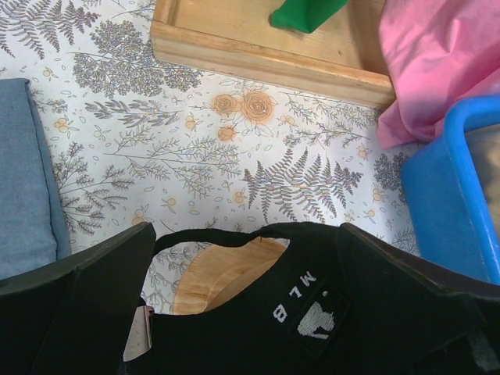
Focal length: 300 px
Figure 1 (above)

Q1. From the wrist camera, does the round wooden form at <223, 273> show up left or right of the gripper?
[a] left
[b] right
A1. a

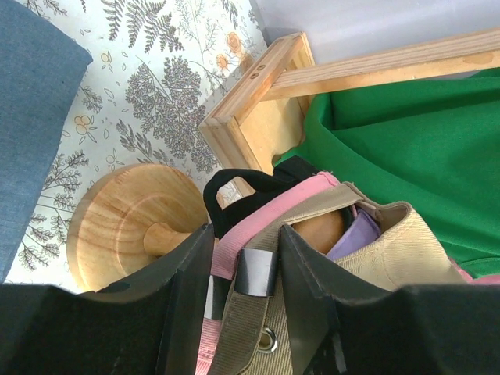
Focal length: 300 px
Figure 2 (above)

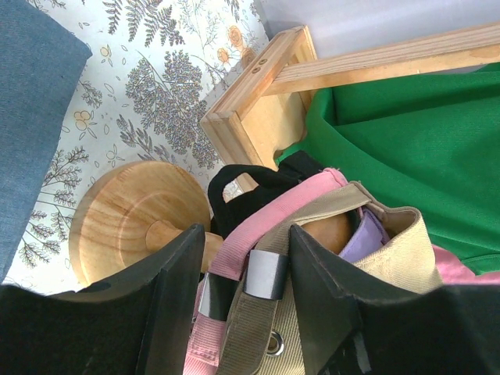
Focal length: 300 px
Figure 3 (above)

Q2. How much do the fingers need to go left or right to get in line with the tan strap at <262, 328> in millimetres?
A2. 8 millimeters right

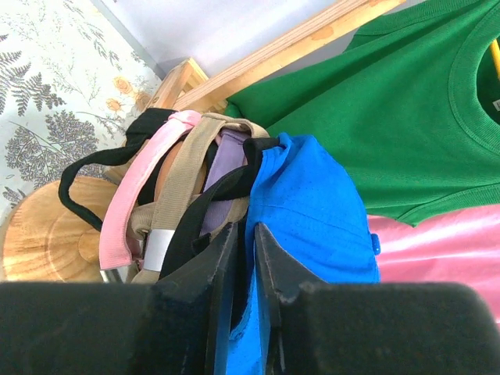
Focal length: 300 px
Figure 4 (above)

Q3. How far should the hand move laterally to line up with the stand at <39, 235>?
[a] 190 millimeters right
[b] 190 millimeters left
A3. b

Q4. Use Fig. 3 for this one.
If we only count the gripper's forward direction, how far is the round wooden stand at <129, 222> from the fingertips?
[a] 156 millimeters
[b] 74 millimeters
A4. b

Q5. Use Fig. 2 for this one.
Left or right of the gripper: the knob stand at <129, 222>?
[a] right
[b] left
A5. b

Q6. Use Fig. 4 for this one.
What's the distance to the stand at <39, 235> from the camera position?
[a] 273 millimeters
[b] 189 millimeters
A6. a

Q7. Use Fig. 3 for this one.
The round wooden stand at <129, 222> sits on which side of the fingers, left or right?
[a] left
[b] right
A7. a

